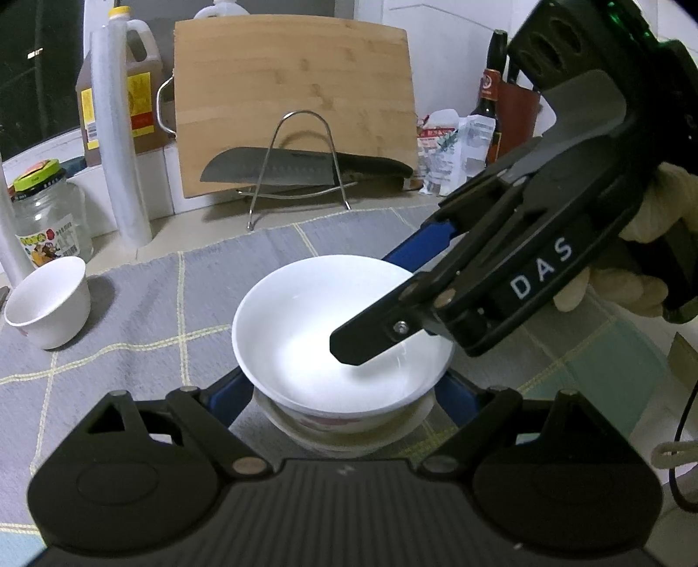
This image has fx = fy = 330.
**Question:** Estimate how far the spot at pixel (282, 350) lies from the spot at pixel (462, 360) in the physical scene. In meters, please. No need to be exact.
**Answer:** 0.15 m.

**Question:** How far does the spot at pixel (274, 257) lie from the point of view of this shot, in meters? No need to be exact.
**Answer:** 0.35 m.

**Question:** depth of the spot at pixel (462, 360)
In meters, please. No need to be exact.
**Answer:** 0.25 m.

